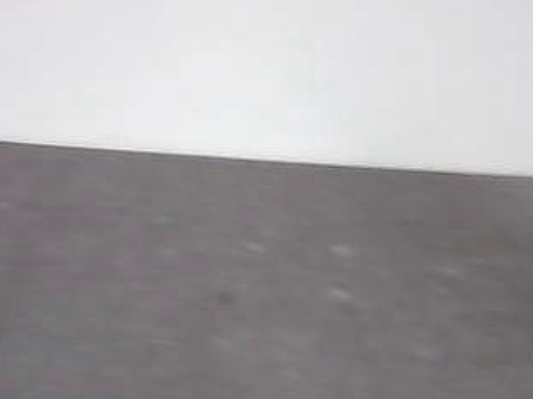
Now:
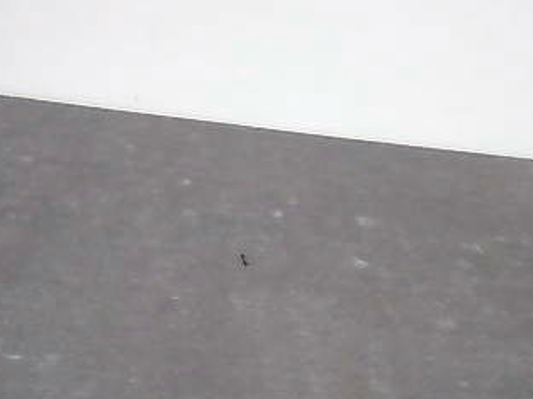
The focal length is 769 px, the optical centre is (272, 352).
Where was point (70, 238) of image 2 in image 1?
[52, 287]
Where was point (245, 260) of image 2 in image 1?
[226, 299]
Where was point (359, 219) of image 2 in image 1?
[336, 249]
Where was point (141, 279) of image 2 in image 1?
[125, 325]
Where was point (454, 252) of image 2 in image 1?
[432, 277]
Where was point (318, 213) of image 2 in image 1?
[297, 244]
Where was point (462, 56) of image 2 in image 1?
[431, 80]
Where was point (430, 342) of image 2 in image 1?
[413, 373]
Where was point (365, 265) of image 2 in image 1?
[344, 296]
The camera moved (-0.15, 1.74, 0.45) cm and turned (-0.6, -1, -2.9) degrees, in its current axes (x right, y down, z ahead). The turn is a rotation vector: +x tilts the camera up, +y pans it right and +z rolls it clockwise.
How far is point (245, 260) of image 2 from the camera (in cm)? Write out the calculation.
In image 1: (226, 299)
Lens distortion: small
Without the rotation = (226, 299) rotated by (0.6, 1, 2.9) degrees = (242, 289)
Disparity in y = 289 - 260 = 29 px
Pixels from centre = 289 - 352 = -63 px
Depth = (focal length · move down - pixels from centre · move ahead) / disparity = (769 · 1.74 - (-63) · 0.45) / 29 = (1338.06 - (-28.35)) / 29 = 1366.41 / 29 = 47.1 cm
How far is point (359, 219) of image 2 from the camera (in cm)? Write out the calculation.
In image 1: (336, 249)
Lens distortion: small
Without the rotation = (336, 249) rotated by (0.6, 1, 2.9) degrees = (355, 244)
Disparity in y = 244 - 219 = 25 px
Pixels from centre = 244 - 352 = -108 px
Depth = (focal length · move down - pixels from centre · move ahead) / disparity = (769 · 1.74 - (-108) · 0.45) / 25 = (1338.06 - (-48.6)) / 25 = 1386.66 / 25 = 55.5 cm
